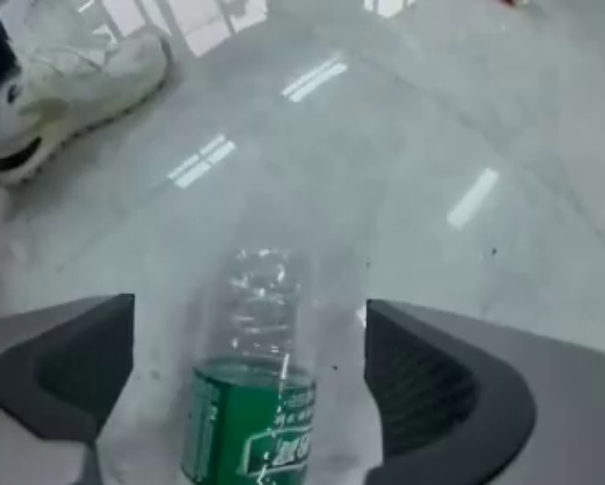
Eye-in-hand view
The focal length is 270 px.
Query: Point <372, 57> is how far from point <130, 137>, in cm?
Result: 34.3
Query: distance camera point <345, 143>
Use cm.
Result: 28.2
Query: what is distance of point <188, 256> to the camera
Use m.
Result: 0.254
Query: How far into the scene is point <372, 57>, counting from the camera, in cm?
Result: 31.4
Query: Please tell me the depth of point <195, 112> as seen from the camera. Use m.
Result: 0.296
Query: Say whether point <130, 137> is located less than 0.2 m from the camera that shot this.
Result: no
